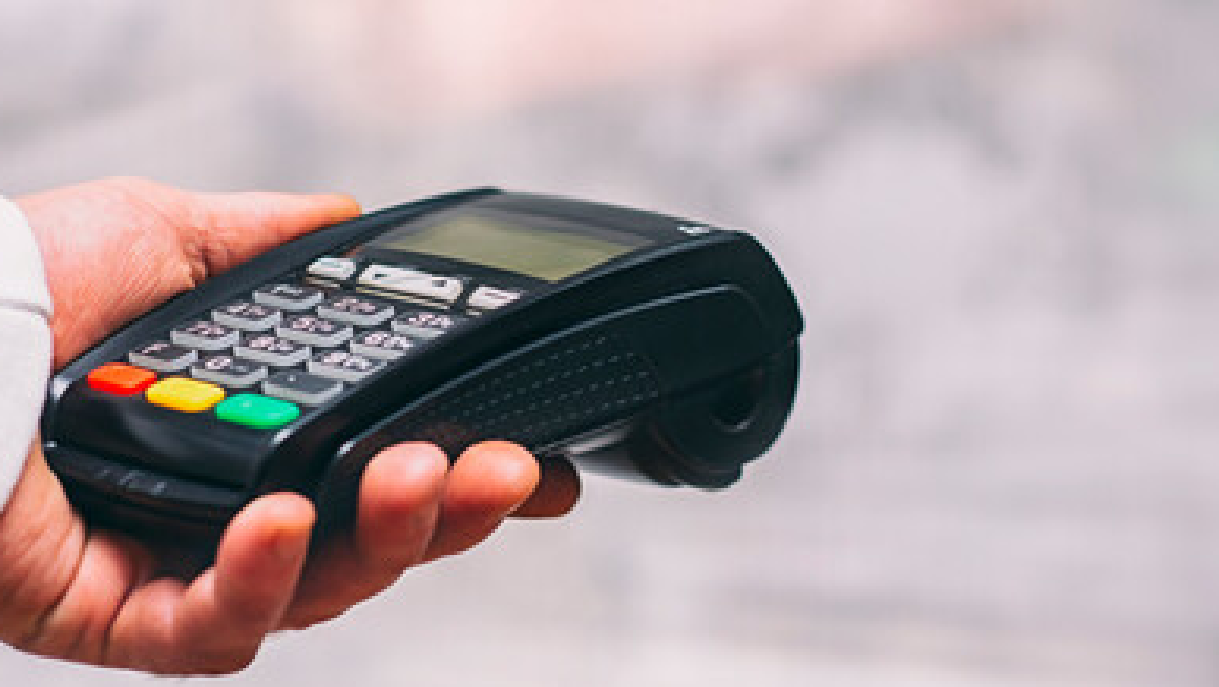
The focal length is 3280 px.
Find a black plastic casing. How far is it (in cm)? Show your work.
Location: (496, 373)
Edge pixels: (48, 449), (798, 323)
Span in the image = √((798 − 48)² + (449 − 323)²) = 761 px
True span ≈ 17.0 cm
Distance = focal length × true span / span in the image = 3280 × 17.0 / 761 = 73.3 cm
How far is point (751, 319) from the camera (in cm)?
78.1
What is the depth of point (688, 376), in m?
0.762
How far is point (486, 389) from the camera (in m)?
0.715
